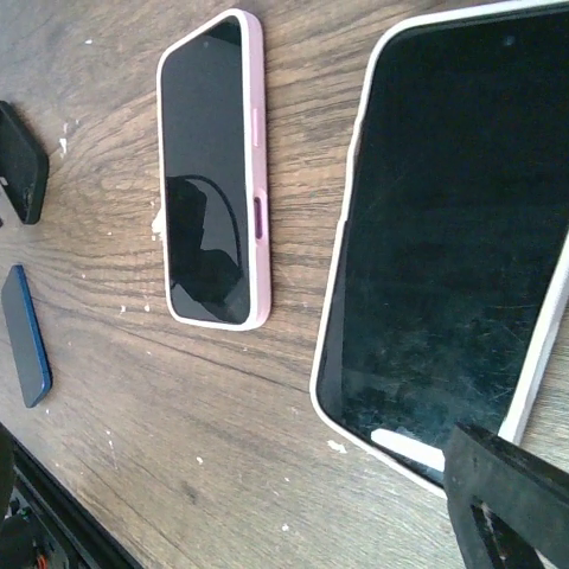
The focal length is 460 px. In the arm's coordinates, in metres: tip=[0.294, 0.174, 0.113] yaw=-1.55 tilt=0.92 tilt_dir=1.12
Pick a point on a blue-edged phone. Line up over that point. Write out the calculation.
Blue-edged phone: at (29, 352)
Where the gripper would land: (433, 376)
Error right in the image ≈ -0.419 m
Error up in the image ≈ -0.062 m (measured parallel to the ground, though from here the point appears above the landing spot)
Image right, in the arm's axes = (cos(yaw), sin(yaw)) = (cos(-1.55), sin(-1.55)) = (0.021, -1.000)
Image up, in the arm's axes = (-sin(yaw), cos(yaw)) = (1.000, 0.021)
Move = error right × image right + error up × image up = -0.419 × (0.021, -1.000) + (-0.062) × (1.000, 0.021) = (-0.071, 0.418) m
Target = tip + move = (0.294, 0.174) + (-0.071, 0.418) = (0.223, 0.592) m
Distance to move = √((-0.071)² + 0.418²) = 0.424 m
Lined up before the move (within 0.02 m)? 0.424 ≥ 0.02, so no
